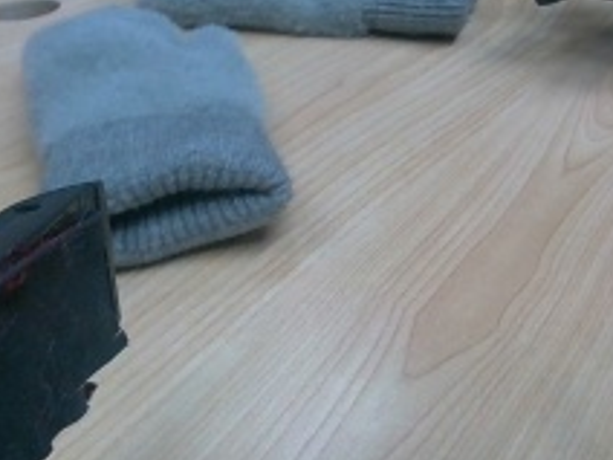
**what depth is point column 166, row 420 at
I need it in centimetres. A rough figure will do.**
Maybe 17 centimetres.

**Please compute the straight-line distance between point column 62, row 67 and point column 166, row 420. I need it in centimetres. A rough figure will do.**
I'd say 17 centimetres.

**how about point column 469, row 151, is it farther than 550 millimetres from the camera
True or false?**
false

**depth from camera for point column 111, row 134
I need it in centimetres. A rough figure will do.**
It's roughly 23 centimetres from the lens.

